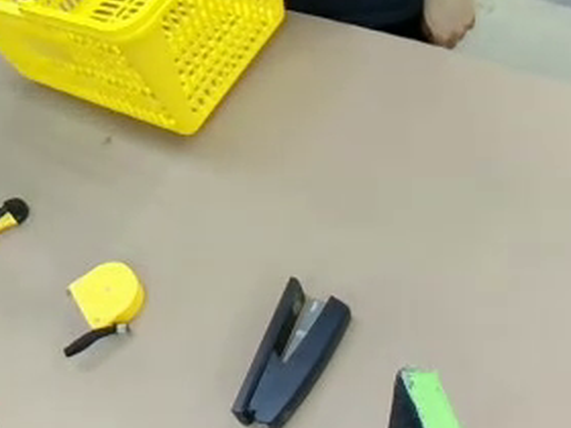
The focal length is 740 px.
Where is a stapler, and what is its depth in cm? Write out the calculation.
Pixel: (288, 355)
Opposite edges: (259, 347), (320, 375)
Size in the image = sqrt((320 - 259)^2 + (375 - 347)^2) = 67 px
Actual size: about 5.1 cm
Distance from the camera = focal length * actual size / size in the image = 740 * 5.1 / 67 = 56.3 cm
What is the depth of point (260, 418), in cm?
51.7
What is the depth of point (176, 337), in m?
0.615
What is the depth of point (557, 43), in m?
1.824
